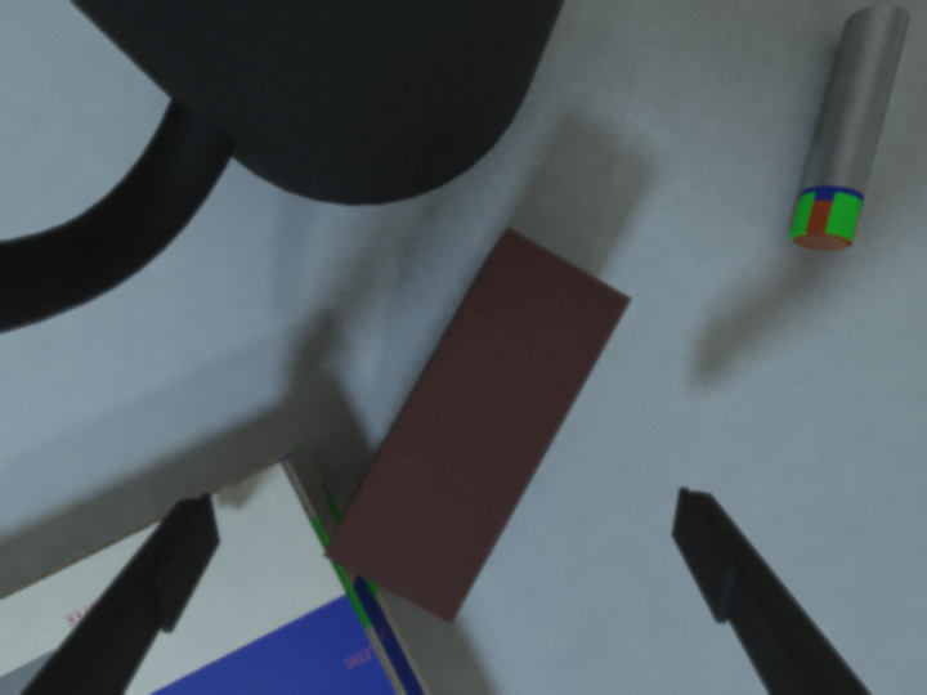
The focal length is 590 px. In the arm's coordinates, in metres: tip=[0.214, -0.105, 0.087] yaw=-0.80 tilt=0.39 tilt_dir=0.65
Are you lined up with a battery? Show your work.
Battery: at (850, 128)
Going straight down, the gripper lands at: (442, 479)
Error right in the image ≈ 0.074 m
Error up in the image ≈ 0.065 m
Image right, in the arm's axes = (cos(yaw), sin(yaw)) = (cos(-0.80), sin(-0.80)) = (0.697, -0.717)
Image up, in the arm's axes = (-sin(yaw), cos(yaw)) = (0.717, 0.697)
Move = error right × image right + error up × image up = 0.074 × (0.697, -0.717) + 0.065 × (0.717, 0.697) = (0.098, -0.008) m
New position = tip + move = (0.214, -0.105) + (0.098, -0.008) = (0.312, -0.113) m
Distance to move = √(0.098² + (-0.008)²) = 0.098 m
Lined up (within 0.02 m)? 0.098 ≥ 0.02, so no
